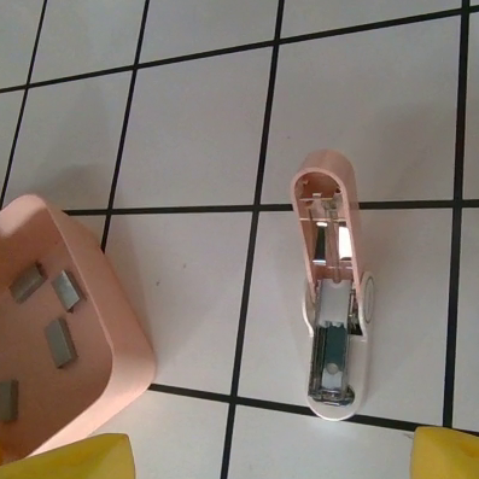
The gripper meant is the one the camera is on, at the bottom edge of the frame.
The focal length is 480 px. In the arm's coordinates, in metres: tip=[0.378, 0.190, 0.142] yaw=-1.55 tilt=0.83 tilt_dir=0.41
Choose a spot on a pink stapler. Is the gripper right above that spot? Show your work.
Pink stapler: at (332, 301)
Spot straight below the gripper: (381, 434)
Offset right in the picture ≈ -0.012 m
Offset up in the picture ≈ 0.056 m
Picture right, in the arm's axes = (cos(yaw), sin(yaw)) = (cos(-1.55), sin(-1.55)) = (0.021, -1.000)
Picture up, in the arm's axes = (-sin(yaw), cos(yaw)) = (1.000, 0.021)
Move = offset right * picture right + offset up * picture up = -0.012 * (0.021, -1.000) + 0.056 * (1.000, 0.021) = (0.056, 0.013) m
Goal = tip + move = (0.378, 0.190) + (0.056, 0.013) = (0.434, 0.203) m
Distance to move = sqrt(0.056^2 + 0.013^2) = 0.057 m
Lined up (within 0.02 m)? 0.057 >= 0.02, so no
